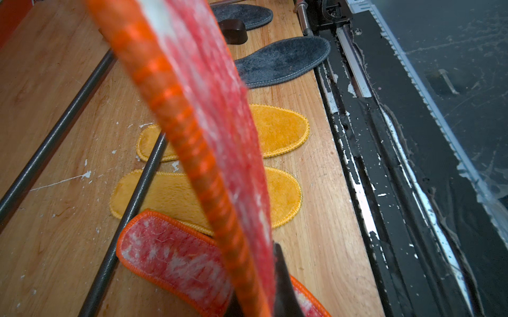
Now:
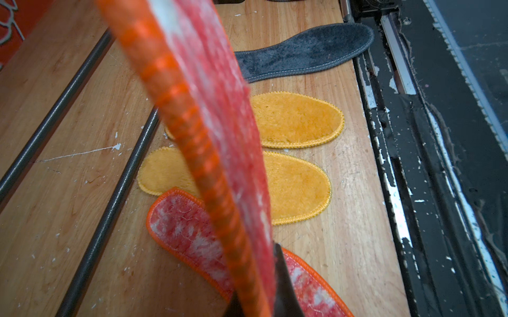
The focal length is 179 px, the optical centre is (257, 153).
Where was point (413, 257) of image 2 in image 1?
[381, 248]
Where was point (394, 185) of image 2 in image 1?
[359, 183]
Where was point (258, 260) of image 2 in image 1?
on the gripper
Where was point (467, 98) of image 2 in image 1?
[414, 96]
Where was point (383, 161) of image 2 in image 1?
[348, 161]
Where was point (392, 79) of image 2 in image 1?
[350, 85]
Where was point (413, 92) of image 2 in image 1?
[369, 95]
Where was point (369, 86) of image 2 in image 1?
[330, 93]
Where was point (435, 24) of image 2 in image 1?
[382, 33]
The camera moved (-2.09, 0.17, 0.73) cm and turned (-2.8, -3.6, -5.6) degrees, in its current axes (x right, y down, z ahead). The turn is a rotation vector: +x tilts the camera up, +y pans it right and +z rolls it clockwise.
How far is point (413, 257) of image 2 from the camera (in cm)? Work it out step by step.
Same point in image 1: (381, 248)
Lens distortion: small, but non-square pixels can throw off triangulation
Depth ~ 16.6 cm
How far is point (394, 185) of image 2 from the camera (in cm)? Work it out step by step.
Same point in image 1: (359, 183)
Lens distortion: small
Corrected for the turn = (359, 183) rotated by (2.8, 3.6, 5.6) degrees = (370, 186)
Shift in x = 370 - 394 = -24 px
Pixels from centre = 370 - 257 = 113 px
Depth = (focal length * move right - pixels from centre * move ahead) / shift = (179 * (-2.09) - 113 * 0.73) / (-24) = (-374.11 - 82.49) / (-24) = -456.6 / (-24) = 19.0 cm
